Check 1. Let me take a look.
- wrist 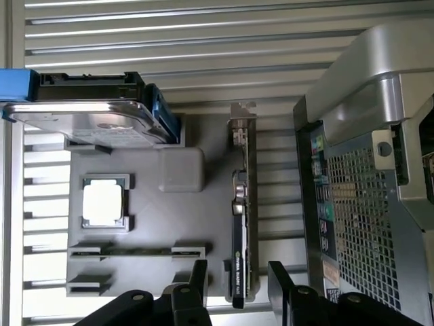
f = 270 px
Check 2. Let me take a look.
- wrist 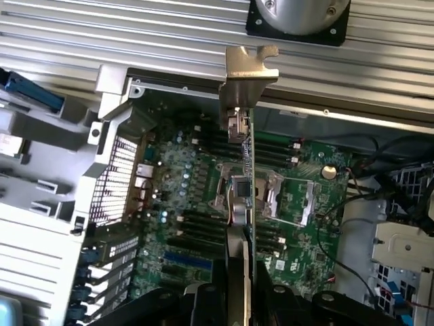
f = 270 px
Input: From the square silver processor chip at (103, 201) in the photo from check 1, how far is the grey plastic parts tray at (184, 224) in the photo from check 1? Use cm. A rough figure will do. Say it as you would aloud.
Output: Nine centimetres
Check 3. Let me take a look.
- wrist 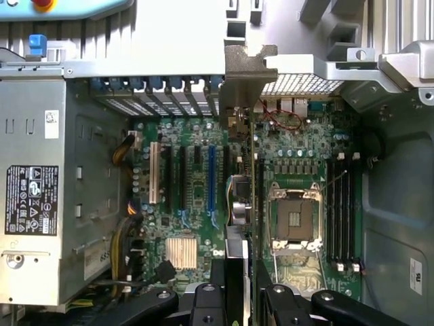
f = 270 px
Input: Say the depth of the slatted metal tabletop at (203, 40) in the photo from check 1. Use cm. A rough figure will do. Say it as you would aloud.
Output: Thirty-three centimetres
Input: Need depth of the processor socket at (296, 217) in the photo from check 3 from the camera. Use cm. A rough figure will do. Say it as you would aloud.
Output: Thirty-seven centimetres
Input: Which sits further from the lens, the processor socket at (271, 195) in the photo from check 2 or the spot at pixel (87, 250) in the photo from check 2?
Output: The processor socket at (271, 195) in the photo from check 2
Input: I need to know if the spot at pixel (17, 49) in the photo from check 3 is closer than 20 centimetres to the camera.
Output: No
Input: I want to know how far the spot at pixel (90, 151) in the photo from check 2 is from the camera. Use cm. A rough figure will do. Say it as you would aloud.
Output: Forty-four centimetres
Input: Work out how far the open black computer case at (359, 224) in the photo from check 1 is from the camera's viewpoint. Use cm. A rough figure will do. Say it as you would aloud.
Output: Twenty-one centimetres
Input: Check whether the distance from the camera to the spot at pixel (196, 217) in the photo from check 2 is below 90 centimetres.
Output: Yes
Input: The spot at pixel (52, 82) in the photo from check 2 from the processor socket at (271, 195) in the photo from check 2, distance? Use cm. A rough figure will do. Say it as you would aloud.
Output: Forty-three centimetres
